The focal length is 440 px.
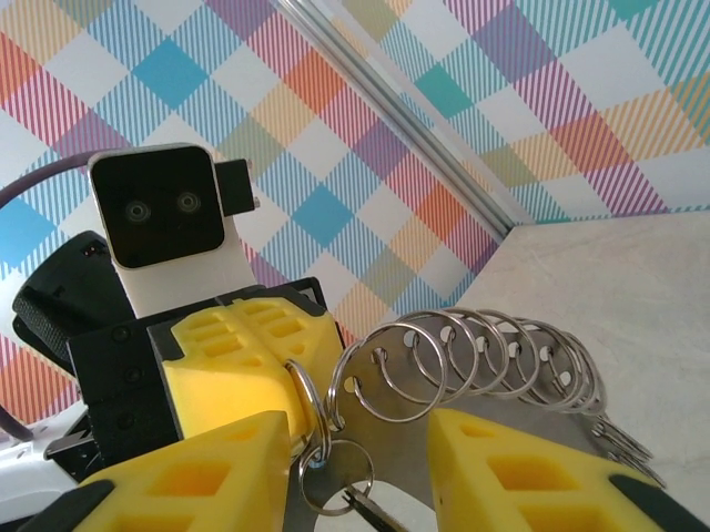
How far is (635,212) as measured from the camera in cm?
64.2

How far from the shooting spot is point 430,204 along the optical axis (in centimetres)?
87.8

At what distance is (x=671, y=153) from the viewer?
52.7 cm

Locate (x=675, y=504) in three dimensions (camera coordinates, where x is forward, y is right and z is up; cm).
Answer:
(5.7, 4.3, -3.1)

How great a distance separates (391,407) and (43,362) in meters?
0.756

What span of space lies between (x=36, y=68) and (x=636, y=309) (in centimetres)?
90.7

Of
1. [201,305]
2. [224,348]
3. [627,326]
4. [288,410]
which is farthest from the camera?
[627,326]

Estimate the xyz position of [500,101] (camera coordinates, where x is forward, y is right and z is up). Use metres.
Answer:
(0.651, 0.227, 0.250)

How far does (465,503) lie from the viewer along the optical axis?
2.53 inches

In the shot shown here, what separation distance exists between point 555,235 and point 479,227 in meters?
0.197

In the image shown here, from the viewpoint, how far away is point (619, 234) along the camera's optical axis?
0.619 m

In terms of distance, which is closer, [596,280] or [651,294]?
[651,294]

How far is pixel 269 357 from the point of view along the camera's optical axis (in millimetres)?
111

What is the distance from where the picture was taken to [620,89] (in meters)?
0.507

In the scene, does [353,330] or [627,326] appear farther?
[353,330]

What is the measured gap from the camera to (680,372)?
41.8cm

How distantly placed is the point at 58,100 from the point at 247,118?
0.954 feet

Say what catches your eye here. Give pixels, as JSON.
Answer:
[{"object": "keyring", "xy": [477, 356]}, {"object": "small ring", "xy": [337, 488]}]
